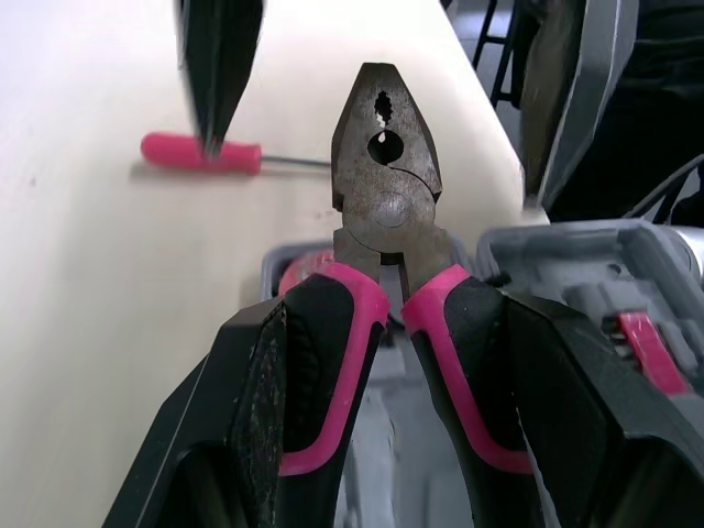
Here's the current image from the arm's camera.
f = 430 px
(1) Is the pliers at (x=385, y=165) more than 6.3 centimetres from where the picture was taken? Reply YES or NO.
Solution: YES.
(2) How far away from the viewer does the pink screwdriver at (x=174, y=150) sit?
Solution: 31.0 centimetres.
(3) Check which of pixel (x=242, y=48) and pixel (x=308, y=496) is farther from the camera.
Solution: Pixel (x=242, y=48).
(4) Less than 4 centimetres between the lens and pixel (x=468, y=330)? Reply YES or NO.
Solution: NO.
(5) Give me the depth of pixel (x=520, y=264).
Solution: 25.8 centimetres.
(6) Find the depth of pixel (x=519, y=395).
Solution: 7.4 centimetres.
